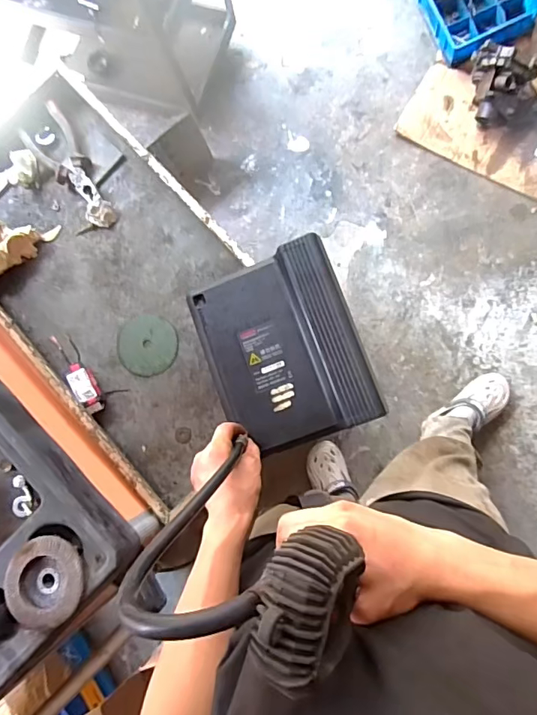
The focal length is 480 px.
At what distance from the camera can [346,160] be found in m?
1.329

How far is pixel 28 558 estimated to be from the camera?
1.677 feet

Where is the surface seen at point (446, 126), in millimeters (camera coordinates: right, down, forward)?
(480, -623, 1291)

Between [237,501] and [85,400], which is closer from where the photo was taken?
[237,501]

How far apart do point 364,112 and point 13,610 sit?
53.32 inches

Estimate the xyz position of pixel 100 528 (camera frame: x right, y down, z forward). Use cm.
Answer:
(-17.9, 18.1, 50.8)

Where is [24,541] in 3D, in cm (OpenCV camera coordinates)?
(-26.5, 20.0, 52.0)

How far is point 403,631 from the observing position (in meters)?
0.317

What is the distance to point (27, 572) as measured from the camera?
0.508 m

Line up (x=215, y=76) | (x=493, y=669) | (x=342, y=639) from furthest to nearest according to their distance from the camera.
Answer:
(x=215, y=76)
(x=342, y=639)
(x=493, y=669)

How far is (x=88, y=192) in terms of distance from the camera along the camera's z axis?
2.341ft

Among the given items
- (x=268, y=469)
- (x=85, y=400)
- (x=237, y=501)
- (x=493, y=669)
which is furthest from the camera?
(x=268, y=469)

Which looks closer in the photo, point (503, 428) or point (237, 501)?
point (237, 501)

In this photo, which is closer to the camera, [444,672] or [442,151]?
[444,672]

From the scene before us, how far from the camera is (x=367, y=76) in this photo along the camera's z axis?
4.305 ft

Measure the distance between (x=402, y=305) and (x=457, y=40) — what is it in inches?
27.48

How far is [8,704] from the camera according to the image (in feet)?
3.469

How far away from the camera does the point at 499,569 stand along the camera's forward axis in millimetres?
344

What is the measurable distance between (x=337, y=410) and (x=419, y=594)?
284 millimetres

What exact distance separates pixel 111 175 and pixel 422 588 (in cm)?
68.7

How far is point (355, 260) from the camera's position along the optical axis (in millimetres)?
1324

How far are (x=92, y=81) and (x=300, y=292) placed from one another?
1085 millimetres

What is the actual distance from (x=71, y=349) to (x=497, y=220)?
3.671 feet
